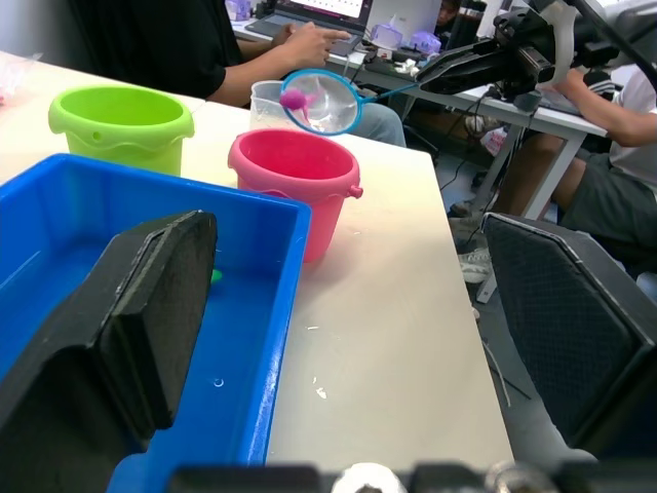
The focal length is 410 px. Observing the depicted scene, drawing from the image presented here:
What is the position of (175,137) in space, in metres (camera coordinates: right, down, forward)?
(-0.132, -0.094, 0.350)

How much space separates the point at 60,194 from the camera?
0.944 ft

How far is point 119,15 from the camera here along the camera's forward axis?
860 mm

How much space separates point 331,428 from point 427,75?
302 mm

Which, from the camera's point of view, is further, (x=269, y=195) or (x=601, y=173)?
(x=601, y=173)

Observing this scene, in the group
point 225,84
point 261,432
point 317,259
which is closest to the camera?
point 261,432

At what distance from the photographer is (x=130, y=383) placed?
6.1 centimetres

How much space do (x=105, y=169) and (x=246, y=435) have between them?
22.7cm

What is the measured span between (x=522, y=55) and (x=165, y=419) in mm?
367

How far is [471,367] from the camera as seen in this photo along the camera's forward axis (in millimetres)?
317

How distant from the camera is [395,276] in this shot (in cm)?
39.1

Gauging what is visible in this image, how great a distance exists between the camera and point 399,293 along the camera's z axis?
0.37m

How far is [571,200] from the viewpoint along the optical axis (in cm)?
129.8

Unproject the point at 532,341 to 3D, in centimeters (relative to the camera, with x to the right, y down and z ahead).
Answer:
(4.0, 1.9, 7.8)

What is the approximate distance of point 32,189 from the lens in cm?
26.2

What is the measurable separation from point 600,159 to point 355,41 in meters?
0.90

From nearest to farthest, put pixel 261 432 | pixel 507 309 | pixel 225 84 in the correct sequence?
pixel 507 309 → pixel 261 432 → pixel 225 84

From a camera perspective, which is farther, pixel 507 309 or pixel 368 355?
pixel 368 355

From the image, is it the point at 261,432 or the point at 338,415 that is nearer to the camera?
the point at 261,432

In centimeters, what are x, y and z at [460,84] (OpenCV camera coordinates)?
(11.7, -14.0, 35.1)

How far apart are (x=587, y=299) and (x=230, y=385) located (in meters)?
0.22

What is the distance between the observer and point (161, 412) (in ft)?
0.22

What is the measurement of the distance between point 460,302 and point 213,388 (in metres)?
0.24
